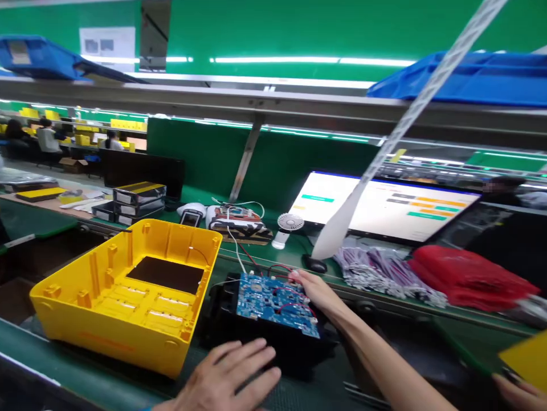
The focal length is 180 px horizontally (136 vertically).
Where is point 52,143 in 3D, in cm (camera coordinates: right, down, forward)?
(-392.9, -154.4, 210.0)

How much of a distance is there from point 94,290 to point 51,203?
2.254 ft

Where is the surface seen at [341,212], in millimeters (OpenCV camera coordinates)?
(125, 17, 435)

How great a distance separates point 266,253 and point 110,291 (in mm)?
611

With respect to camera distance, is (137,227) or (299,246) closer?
(137,227)

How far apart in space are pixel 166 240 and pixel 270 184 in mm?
793

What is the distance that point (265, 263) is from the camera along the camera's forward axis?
0.674 metres

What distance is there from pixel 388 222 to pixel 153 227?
90.5 centimetres

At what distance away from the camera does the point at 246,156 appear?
867mm

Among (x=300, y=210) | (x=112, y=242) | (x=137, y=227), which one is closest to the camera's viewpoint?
(x=112, y=242)

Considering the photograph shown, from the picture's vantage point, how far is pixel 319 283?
392 mm

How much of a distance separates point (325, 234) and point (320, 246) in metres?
0.048

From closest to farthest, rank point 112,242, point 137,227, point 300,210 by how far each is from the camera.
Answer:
1. point 112,242
2. point 137,227
3. point 300,210

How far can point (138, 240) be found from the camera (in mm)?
446

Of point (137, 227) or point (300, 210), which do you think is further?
point (300, 210)

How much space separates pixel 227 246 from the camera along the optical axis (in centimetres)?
68.4

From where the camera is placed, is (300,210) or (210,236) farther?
(300,210)

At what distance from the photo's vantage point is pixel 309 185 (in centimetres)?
81.9

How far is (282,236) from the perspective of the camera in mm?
798

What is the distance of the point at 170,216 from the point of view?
86.7cm

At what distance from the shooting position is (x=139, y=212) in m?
0.572

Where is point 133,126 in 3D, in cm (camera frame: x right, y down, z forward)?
(-297.2, -236.8, 316.9)

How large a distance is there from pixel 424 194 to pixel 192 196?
99.7 cm
